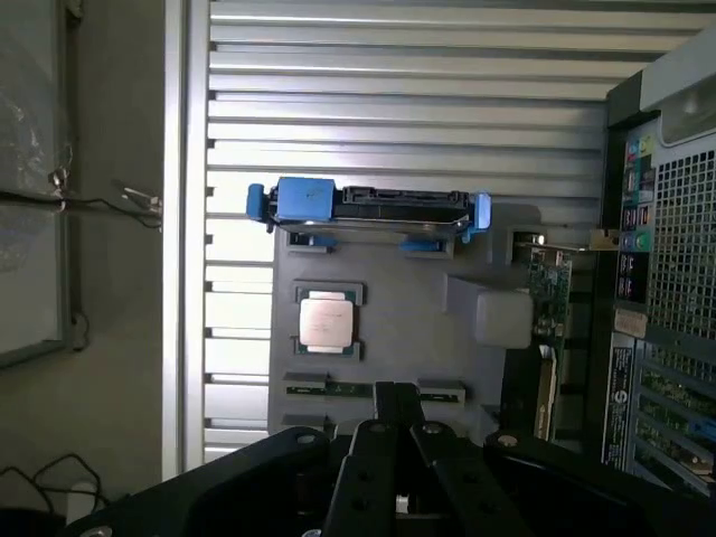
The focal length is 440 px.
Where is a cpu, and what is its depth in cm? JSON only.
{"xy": [326, 323], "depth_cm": 35.2}
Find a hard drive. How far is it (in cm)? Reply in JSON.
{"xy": [370, 207], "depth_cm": 21.4}
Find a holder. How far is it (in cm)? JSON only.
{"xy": [414, 323], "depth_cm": 36.4}
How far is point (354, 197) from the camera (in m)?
0.214
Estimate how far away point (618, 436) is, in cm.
35.5
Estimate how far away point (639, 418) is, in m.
0.344
